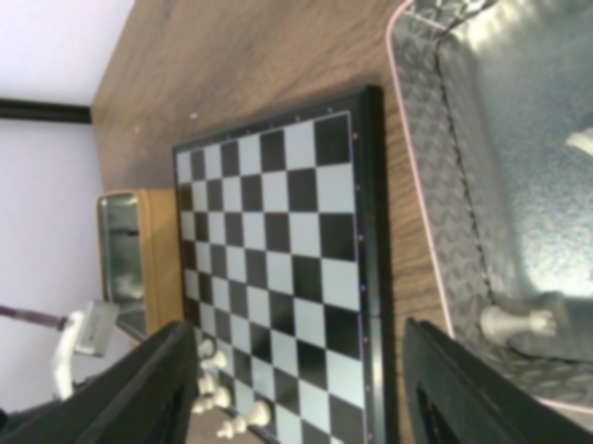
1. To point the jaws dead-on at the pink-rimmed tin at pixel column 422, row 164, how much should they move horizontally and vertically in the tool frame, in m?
right: 0.056 and up: 0.012
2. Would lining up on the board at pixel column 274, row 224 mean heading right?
No
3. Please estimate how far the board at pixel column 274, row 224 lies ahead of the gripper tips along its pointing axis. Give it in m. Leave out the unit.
0.202
